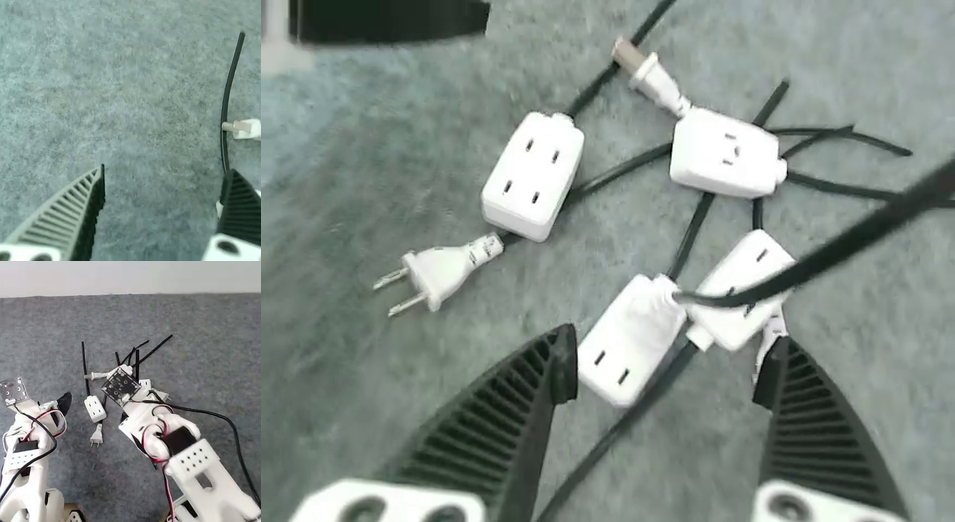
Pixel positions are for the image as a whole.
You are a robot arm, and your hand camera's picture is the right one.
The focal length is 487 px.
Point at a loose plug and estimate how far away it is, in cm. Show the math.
Location: (440, 273)
Edge pixels: (422, 252), (456, 289)
Span in pixels = √((456 − 422)² + (289 − 252)²) = 50 px
Physical span ≈ 2.0 cm
Distance = focal length × physical span ÷ span in pixels = 487 × 2.0 ÷ 50 = 19.5 cm
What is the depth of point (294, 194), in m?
0.205
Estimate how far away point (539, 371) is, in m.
0.115
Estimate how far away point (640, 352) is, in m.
0.201
